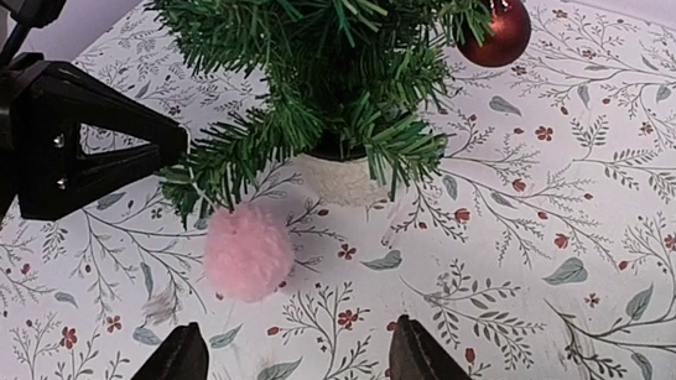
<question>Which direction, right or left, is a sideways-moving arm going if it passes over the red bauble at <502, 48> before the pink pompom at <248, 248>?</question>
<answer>left</answer>
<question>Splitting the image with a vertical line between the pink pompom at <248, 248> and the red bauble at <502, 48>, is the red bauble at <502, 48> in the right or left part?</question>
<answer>right</answer>
